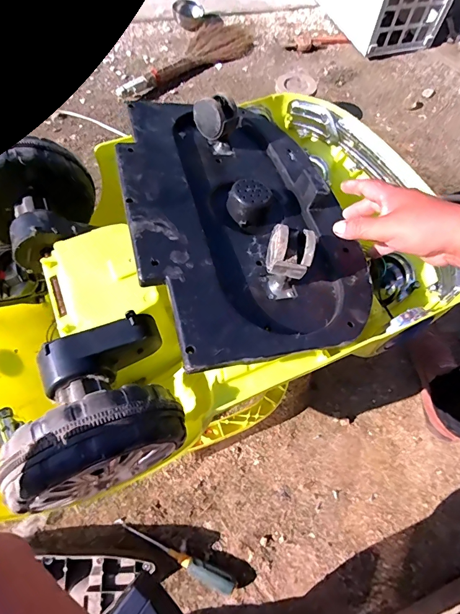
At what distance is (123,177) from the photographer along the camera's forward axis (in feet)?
1.435

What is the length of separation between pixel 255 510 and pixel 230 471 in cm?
8.3

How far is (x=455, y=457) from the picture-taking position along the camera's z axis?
2.414 ft

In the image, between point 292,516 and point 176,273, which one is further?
point 292,516

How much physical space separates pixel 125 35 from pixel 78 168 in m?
1.216

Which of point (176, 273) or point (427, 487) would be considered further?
point (427, 487)

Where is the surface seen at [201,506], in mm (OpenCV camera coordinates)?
(-56, 384, 697)

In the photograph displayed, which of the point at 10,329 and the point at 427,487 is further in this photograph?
the point at 427,487

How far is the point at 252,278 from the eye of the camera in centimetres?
41.0

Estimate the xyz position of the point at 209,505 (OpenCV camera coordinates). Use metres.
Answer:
(-0.039, 0.383, 0.699)

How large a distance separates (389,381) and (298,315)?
21.11 inches

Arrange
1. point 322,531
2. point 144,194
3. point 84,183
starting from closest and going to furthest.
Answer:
point 144,194
point 84,183
point 322,531

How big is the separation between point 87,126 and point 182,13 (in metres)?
0.661

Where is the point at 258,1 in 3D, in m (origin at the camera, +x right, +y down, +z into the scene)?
(0.118, -1.275, 1.511)

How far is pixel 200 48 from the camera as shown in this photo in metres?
1.299

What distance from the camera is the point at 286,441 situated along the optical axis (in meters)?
0.751

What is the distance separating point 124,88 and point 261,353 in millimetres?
1197

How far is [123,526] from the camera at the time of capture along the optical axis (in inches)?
26.51

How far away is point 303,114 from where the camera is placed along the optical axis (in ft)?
2.011

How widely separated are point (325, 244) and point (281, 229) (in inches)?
3.70

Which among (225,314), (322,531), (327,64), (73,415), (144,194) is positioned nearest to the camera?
(73,415)

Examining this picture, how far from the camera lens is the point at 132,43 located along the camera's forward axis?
4.488 ft

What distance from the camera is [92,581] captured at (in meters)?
0.605
